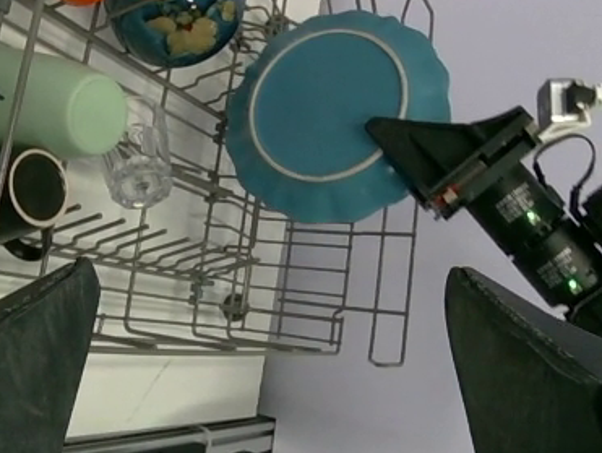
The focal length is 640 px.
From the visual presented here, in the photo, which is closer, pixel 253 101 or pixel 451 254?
pixel 253 101

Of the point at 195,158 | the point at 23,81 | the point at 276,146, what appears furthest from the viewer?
the point at 195,158

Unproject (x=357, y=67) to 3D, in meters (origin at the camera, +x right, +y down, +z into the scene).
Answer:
(0.048, -0.136, 0.538)

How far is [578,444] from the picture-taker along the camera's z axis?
0.081 metres

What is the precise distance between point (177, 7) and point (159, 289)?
0.294 metres

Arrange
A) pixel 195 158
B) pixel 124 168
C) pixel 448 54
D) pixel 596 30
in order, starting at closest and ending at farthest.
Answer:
pixel 124 168, pixel 195 158, pixel 596 30, pixel 448 54

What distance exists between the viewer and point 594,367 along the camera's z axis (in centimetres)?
8.6

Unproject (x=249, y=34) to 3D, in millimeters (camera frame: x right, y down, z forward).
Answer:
(-65, -238, 778)

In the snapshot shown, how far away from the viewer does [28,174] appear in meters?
0.386

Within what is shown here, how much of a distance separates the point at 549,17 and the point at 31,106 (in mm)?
764

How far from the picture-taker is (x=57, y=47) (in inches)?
20.64

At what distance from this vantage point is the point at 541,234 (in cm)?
47.5

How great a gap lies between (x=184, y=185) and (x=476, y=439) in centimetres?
58.6

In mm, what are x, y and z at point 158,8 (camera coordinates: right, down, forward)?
(-115, -176, 504)

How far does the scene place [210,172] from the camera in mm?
718

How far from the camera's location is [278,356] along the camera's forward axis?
38.44 inches

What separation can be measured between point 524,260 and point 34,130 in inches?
14.15

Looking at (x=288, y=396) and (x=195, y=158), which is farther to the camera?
(x=288, y=396)

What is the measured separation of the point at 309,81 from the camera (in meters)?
0.550

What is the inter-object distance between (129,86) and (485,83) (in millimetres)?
541

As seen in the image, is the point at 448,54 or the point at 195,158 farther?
the point at 448,54

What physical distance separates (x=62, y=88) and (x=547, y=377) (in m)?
0.362

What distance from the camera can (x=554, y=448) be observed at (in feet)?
0.289
